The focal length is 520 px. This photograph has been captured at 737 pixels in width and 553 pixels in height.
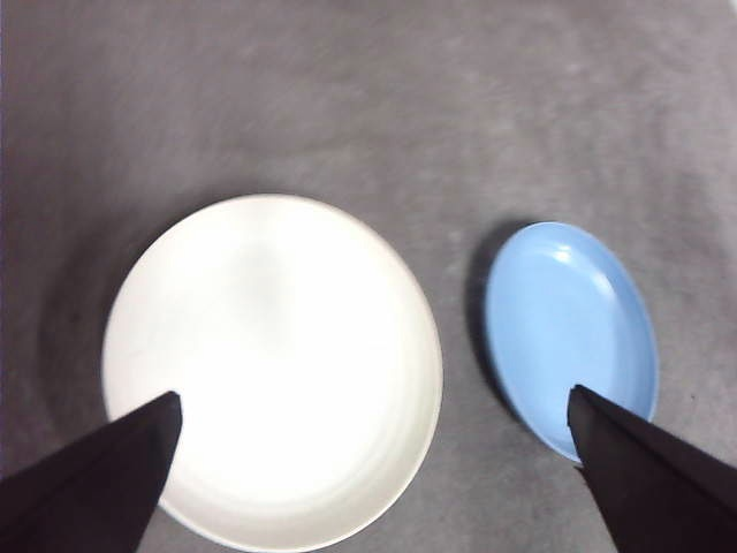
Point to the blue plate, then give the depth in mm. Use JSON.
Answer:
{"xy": [569, 334], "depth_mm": 458}

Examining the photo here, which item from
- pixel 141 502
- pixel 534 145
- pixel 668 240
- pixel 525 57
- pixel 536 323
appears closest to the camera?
pixel 141 502

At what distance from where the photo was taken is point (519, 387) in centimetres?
40.7

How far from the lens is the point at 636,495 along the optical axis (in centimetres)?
9.5

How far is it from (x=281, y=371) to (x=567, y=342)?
0.26 m

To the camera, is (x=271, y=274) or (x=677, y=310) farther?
(x=677, y=310)

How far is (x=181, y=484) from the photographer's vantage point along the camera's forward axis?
0.878 ft

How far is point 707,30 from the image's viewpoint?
831 mm

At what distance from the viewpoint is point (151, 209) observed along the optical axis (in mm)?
310

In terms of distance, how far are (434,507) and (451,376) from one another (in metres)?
0.09

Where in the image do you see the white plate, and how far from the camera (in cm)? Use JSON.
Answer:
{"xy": [273, 366], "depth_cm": 32.0}

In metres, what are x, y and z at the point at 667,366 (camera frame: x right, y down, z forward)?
(0.293, 0.091, 0.531)

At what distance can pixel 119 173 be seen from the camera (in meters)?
0.31

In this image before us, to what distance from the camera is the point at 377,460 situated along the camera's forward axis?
1.074 ft

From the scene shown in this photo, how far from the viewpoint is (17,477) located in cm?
8.4

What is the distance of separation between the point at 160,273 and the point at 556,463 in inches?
12.90

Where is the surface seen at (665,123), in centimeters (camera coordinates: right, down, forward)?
(36.5, -19.4, 66.6)

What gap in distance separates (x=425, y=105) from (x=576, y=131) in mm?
202

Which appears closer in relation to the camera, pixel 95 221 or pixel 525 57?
pixel 95 221
